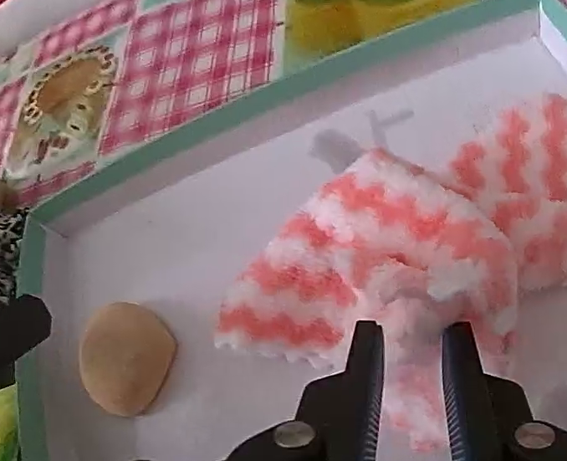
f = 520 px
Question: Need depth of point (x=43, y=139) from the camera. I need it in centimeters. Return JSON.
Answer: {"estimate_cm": 35.1}

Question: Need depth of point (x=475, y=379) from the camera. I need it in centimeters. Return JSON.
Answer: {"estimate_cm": 9.3}

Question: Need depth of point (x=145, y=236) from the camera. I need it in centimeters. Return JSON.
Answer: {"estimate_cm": 25.8}

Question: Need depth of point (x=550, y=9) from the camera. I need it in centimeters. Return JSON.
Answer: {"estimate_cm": 18.8}

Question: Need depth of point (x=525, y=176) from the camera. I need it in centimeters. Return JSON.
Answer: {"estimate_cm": 17.2}

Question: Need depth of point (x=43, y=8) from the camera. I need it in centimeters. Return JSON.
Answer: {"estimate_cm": 46.6}

